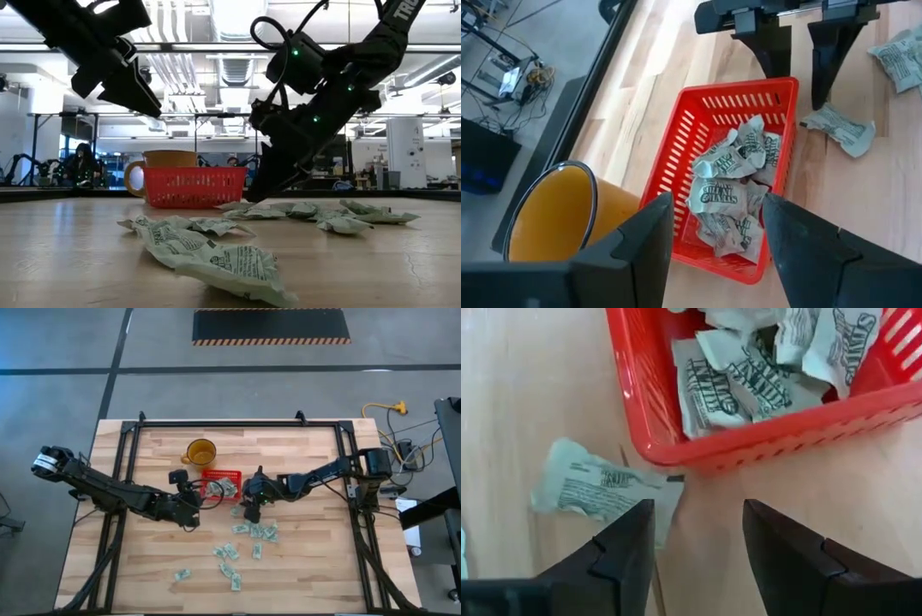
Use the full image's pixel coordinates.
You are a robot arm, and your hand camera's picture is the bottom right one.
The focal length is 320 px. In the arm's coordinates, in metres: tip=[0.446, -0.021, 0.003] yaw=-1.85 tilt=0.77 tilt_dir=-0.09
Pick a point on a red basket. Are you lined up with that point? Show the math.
Red basket: at (775, 396)
Going straight down, the gripper lands at: (706, 516)
Gap right in the picture ≈ 0.026 m
Gap up in the picture ≈ 0.042 m
Picture right, in the arm's axes = (cos(yaw), sin(yaw)) = (cos(-1.85), sin(-1.85)) = (-0.276, -0.961)
Picture up, in the arm's axes = (-sin(yaw), cos(yaw)) = (0.961, -0.276)
Move = gap right × picture right + gap up × picture up = 0.026 × (-0.276, -0.961) + 0.042 × (0.961, -0.276) = (0.033, -0.037) m
New position = tip + move = (0.446, -0.021) + (0.033, -0.037) = (0.479, -0.058) m
Distance to move = √(0.033² + (-0.037)²) = 0.050 m
Lined up (within 0.02 m)? 0.050 ≥ 0.02, so no
